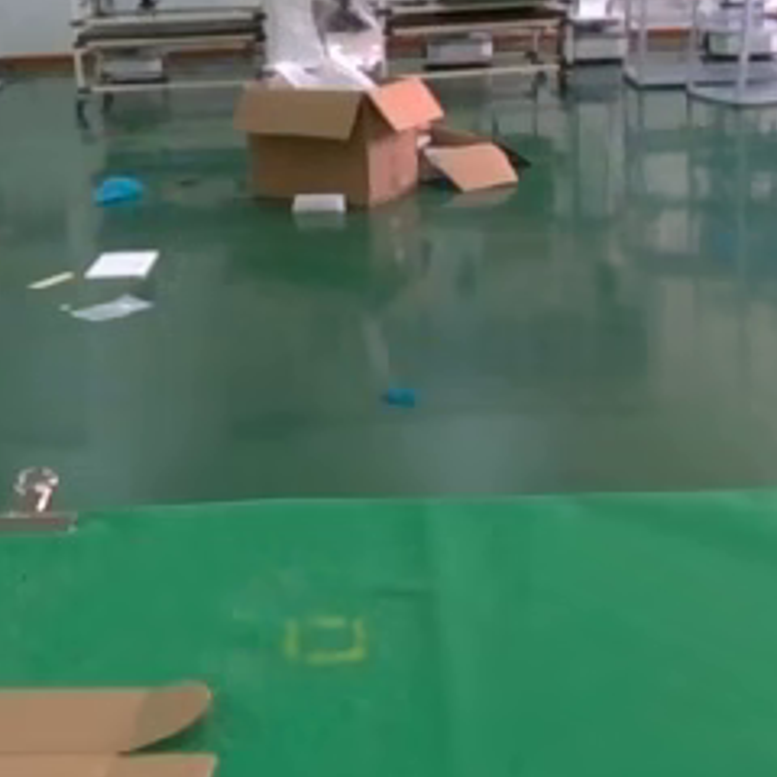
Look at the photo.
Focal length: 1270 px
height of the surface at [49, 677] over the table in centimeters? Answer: About 0.0cm
